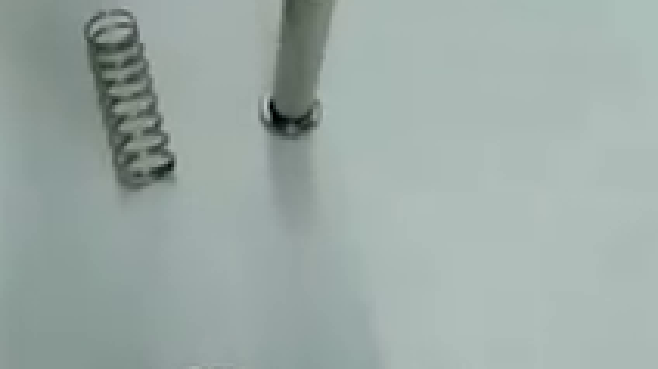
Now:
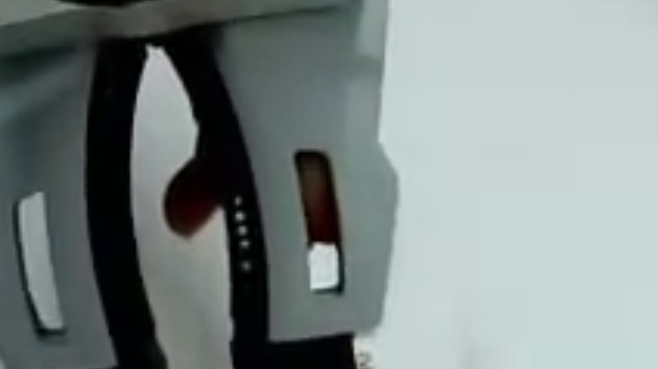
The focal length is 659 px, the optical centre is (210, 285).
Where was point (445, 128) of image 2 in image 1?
out of view
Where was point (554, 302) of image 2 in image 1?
out of view
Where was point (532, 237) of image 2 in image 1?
out of view
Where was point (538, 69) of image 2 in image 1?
out of view
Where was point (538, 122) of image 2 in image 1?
out of view
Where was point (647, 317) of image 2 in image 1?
out of view
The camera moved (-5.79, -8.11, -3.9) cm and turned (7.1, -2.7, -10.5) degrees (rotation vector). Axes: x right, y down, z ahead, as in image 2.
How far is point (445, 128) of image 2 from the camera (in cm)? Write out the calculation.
In image 1: out of view, so can't triangulate
Depth by eye ≈ 28.3 cm
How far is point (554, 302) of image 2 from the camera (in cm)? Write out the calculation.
In image 1: out of view, so can't triangulate
Depth by eye ≈ 24.6 cm
